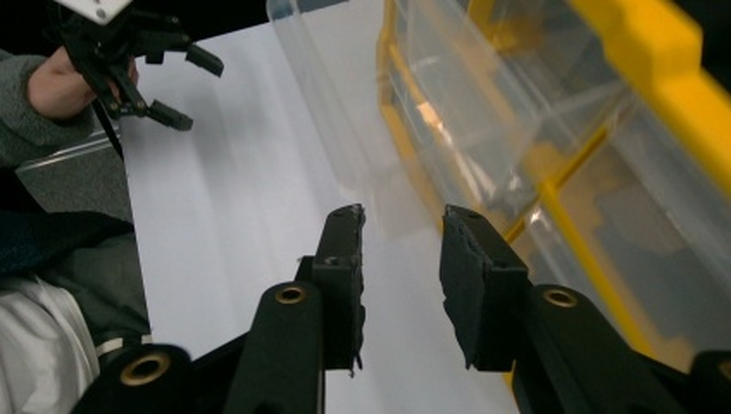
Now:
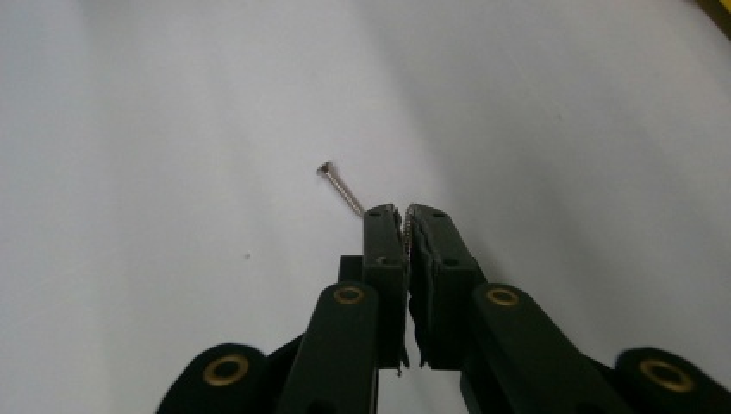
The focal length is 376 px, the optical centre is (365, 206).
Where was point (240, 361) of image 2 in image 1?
on the gripper
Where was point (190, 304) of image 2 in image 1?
[254, 300]
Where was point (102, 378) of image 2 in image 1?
[226, 322]
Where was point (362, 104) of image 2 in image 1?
[313, 234]
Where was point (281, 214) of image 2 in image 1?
[284, 271]
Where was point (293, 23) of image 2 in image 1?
[290, 201]
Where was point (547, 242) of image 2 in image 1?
[366, 281]
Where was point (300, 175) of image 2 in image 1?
[291, 258]
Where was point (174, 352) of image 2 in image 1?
[249, 314]
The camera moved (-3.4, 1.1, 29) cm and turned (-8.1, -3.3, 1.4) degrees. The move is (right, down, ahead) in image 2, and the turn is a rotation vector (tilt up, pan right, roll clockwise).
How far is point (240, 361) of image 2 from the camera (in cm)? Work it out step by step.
In image 1: it moves with the camera, so can't triangulate
Depth by eye ≈ 5.5 cm
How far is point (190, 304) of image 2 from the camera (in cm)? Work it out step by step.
In image 1: (254, 300)
Lens distortion: small
Without the rotation = (254, 300) rotated by (8.1, 3.3, -1.4) degrees = (281, 246)
Disparity in x = 281 - 190 = 91 px
Pixels from centre = 281 - 365 = -84 px
Depth = (focal length × move right - pixels from centre × move ahead) / disparity = (376 × (-3.4) - (-84) × 29) / 91 = (-1278.4 - (-2436)) / 91 = 1157.6 / 91 = 12.7 cm
